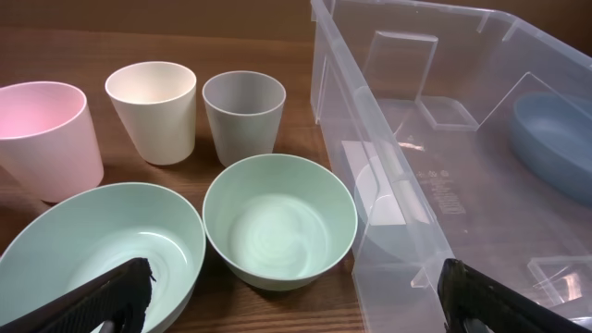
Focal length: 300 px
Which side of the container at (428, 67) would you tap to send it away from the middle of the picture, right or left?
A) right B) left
B)
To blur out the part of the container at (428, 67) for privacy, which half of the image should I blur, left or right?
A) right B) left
A)
